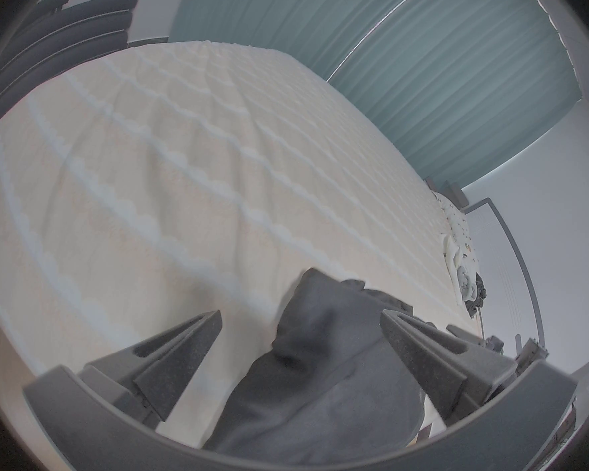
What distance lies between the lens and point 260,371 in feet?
0.356

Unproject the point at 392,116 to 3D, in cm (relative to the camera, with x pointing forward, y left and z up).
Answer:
(112.4, -81.3, 98.6)

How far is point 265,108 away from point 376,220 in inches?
12.34

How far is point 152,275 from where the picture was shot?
0.105 meters

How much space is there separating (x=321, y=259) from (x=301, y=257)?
0.099ft

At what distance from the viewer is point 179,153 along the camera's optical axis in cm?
15.4

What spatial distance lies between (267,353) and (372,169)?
1.658ft

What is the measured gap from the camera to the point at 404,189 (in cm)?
59.6

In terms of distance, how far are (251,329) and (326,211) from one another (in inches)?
7.18

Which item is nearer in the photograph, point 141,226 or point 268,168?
point 141,226

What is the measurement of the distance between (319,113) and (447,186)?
1.856m

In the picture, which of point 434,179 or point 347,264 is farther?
point 434,179

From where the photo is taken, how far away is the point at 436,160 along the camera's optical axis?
1269 mm

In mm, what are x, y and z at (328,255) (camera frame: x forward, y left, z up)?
(214, -43, -25)

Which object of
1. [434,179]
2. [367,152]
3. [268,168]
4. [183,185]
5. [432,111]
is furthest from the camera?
[434,179]

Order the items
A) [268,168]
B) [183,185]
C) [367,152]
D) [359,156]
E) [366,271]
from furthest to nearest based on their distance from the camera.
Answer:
[367,152]
[359,156]
[366,271]
[268,168]
[183,185]

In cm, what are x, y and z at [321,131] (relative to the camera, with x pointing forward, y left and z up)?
(37.2, -6.4, 25.0)

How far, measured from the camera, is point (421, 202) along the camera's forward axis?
0.715 metres

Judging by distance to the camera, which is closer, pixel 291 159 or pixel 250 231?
pixel 250 231

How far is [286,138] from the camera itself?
0.274m

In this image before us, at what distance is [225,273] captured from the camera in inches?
5.46

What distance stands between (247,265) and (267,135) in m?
0.209

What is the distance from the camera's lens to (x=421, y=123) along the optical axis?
107.2 cm
